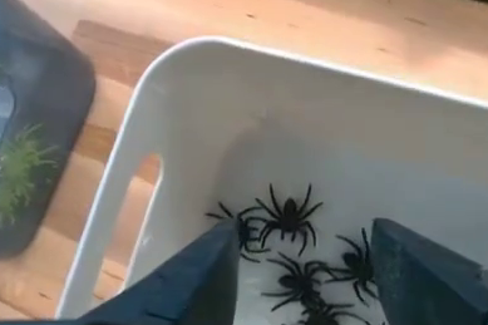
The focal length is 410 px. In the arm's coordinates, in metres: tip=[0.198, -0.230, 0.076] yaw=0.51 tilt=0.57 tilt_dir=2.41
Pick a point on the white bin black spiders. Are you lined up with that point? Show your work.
White bin black spiders: at (290, 216)
Where the gripper would land: (331, 235)
Offset right in the picture ≈ -0.019 m
Offset up in the picture ≈ 0.009 m
Picture right, in the arm's axes = (cos(yaw), sin(yaw)) = (cos(0.51), sin(0.51)) = (0.873, 0.488)
Picture up, in the arm's axes = (-sin(yaw), cos(yaw)) = (-0.488, 0.873)
Move = offset right · picture right + offset up · picture up = -0.019 · (0.873, 0.488) + 0.009 · (-0.488, 0.873) = (-0.021, -0.001) m
Target = tip + move = (0.198, -0.230) + (-0.021, -0.001) = (0.177, -0.231) m
Length of the move = √((-0.021)² + (-0.001)²) = 0.021 m
Lined up (within 0.02 m)? 0.021 ≥ 0.02, so no
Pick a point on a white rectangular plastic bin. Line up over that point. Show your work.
White rectangular plastic bin: at (176, 103)
Where the gripper would land: (331, 235)
Offset right in the picture ≈ -0.049 m
Offset up in the picture ≈ 0.045 m
Picture right, in the arm's axes = (cos(yaw), sin(yaw)) = (cos(0.51), sin(0.51)) = (0.873, 0.488)
Picture up, in the arm's axes = (-sin(yaw), cos(yaw)) = (-0.488, 0.873)
Move = offset right · picture right + offset up · picture up = -0.049 · (0.873, 0.488) + 0.045 · (-0.488, 0.873) = (-0.065, 0.015) m
Target = tip + move = (0.198, -0.230) + (-0.065, 0.015) = (0.133, -0.215) m
Length of the move = √((-0.065)² + 0.015²) = 0.067 m
Lined up to begin with (within 0.02 m)? 0.067 ≥ 0.02, so no
